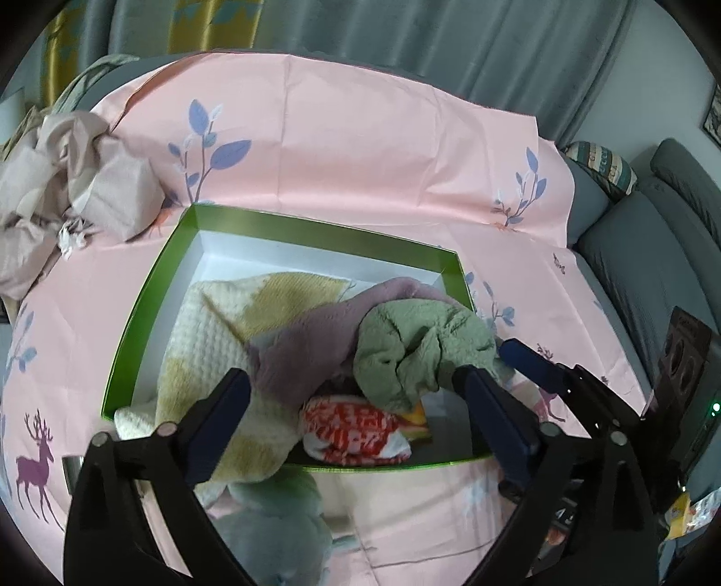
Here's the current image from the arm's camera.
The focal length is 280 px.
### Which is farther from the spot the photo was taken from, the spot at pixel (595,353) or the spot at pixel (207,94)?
the spot at pixel (595,353)

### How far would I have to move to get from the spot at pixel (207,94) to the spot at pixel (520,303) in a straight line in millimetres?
530 millimetres

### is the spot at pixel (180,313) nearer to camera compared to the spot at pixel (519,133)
yep

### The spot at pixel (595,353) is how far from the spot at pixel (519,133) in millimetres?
452 millimetres

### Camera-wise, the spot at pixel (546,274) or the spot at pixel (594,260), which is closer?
the spot at pixel (546,274)

